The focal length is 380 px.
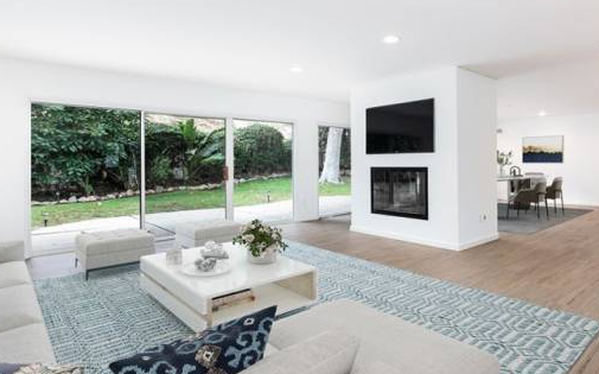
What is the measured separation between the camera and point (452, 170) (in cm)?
489

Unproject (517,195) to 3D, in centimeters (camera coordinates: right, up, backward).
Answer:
(411, -16, -665)

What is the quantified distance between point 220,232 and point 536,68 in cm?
471

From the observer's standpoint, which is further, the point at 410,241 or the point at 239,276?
the point at 410,241

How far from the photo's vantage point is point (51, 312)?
3558mm

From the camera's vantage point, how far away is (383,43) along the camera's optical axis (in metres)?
3.90

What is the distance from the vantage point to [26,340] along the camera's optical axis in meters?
2.15

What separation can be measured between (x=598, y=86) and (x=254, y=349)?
7.18 m

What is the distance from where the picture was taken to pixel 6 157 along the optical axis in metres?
5.41

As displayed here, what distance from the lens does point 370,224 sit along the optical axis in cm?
622

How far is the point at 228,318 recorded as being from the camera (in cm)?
289

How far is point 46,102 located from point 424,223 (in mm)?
5327

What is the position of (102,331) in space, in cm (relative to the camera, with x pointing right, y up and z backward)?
(-133, -99, -312)

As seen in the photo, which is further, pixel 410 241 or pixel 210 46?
pixel 410 241

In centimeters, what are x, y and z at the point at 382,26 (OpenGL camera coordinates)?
(79, 152, -340)

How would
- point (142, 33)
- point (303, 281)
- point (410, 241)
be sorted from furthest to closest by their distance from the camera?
point (410, 241) > point (142, 33) > point (303, 281)

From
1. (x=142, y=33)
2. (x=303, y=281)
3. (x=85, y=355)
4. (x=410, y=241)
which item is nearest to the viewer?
(x=85, y=355)

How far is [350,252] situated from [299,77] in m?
2.73

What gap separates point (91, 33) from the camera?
4.08 metres

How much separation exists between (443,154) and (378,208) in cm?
148

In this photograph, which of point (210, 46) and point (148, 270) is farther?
point (210, 46)

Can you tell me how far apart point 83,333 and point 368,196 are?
4178 mm

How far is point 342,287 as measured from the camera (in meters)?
3.74
